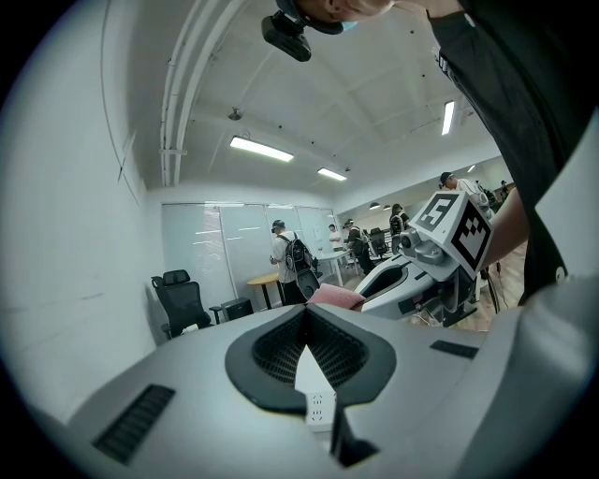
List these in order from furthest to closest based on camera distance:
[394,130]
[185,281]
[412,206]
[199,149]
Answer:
[412,206] > [394,130] > [199,149] > [185,281]

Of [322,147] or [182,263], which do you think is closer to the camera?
[182,263]

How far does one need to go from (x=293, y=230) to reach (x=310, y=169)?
2049 millimetres

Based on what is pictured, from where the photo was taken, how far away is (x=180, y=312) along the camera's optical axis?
1.252 meters

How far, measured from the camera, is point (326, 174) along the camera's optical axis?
141.09 inches

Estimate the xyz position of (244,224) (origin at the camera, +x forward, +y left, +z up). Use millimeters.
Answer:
(3009, 1270, 306)

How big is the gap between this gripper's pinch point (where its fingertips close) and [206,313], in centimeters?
217.3

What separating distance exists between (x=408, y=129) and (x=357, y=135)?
170.4 centimetres

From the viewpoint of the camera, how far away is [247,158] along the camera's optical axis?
3062mm

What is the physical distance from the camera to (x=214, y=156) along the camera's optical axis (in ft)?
6.944

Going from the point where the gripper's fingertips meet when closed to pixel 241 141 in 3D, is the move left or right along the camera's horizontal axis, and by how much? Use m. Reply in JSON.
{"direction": "left", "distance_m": 0.926}

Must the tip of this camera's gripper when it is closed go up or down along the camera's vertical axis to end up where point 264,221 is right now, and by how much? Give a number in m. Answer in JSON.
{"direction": "up", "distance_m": 0.461}

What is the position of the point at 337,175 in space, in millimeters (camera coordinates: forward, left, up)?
(3740, -1008, 1769)

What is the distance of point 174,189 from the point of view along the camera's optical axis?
2039mm

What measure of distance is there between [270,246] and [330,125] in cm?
333.5

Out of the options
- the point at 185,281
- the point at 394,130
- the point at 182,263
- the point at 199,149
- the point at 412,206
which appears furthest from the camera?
the point at 412,206

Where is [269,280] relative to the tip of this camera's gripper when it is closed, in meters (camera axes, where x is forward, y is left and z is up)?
(2.227, 0.570, -0.679)

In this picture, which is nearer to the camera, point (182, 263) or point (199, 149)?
point (182, 263)

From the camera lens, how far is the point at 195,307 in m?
1.417

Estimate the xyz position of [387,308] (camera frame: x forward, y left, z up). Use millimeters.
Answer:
(125, -89, -74)

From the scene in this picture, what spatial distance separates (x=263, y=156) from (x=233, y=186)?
42.21 inches

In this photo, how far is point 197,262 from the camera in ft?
7.133

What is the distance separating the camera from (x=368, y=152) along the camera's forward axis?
4.139 m

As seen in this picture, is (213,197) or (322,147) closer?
(213,197)

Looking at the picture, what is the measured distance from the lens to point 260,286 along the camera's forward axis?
2.938 metres

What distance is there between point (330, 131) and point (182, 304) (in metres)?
4.518

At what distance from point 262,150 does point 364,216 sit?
5131mm
